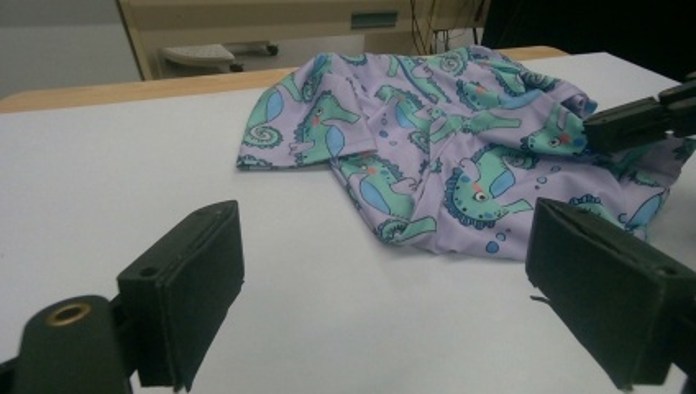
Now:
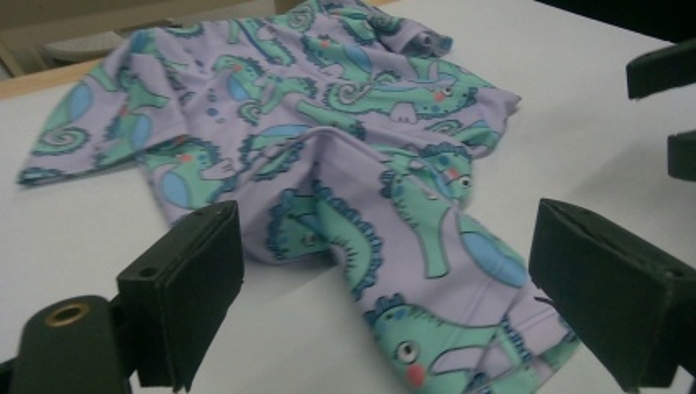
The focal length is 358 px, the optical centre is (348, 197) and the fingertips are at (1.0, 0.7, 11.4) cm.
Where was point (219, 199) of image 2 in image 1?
[414, 212]
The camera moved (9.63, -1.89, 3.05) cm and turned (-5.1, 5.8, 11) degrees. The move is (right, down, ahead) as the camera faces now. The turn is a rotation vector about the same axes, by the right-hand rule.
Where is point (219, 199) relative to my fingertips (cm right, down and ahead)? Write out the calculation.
Same point in image 1: (414, 212)
Lens distortion: small
Without the rotation = (414, 212) rotated by (5.1, -5.8, -11) degrees = (376, 171)
Disparity in x = 376 - 219 = 157 px
Pixels from centre = 376 - 348 = 28 px
Depth = (focal length · move right - pixels from centre · move ahead) / disparity = (358 · 9.63 - 28 · 3.05) / 157 = (3447.54 - 85.4) / 157 = 3362.14 / 157 = 21.4 cm
Right of the camera = (x - centre x) · depth / focal length = (219 - 348) · 21.4 / 358 = -7.7 cm
Down from the camera = (y - centre y) · depth / focal length = (199 - 197) · 21.4 / 358 = 0.1 cm
Offset = (right, down, depth) - fingertips = (-7.7, 0.1, 21.4) - (1.0, 0.7, 11.4) = (-8.7, -0.6, 10.0) cm
Would closing now pinch that exact spot? no
